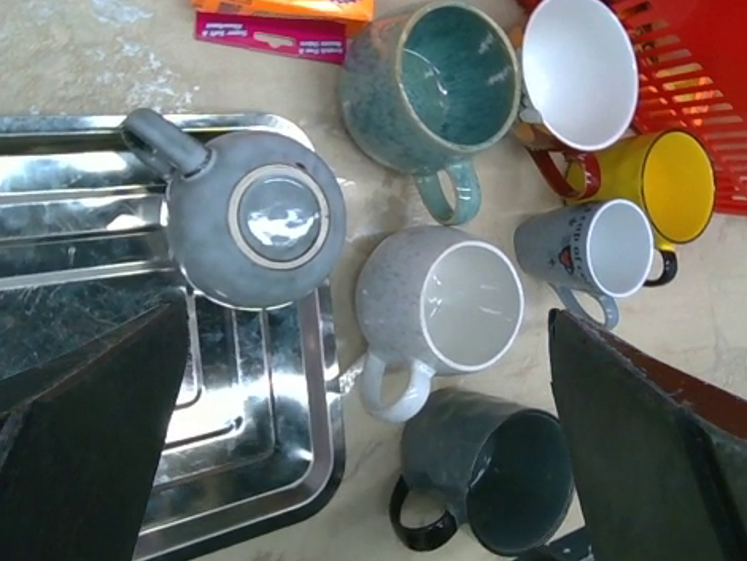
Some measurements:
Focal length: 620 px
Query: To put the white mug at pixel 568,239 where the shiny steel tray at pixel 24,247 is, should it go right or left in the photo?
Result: Left
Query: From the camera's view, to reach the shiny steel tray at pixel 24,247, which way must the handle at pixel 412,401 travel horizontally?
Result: Left
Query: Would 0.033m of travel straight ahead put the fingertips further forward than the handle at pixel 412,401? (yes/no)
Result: No
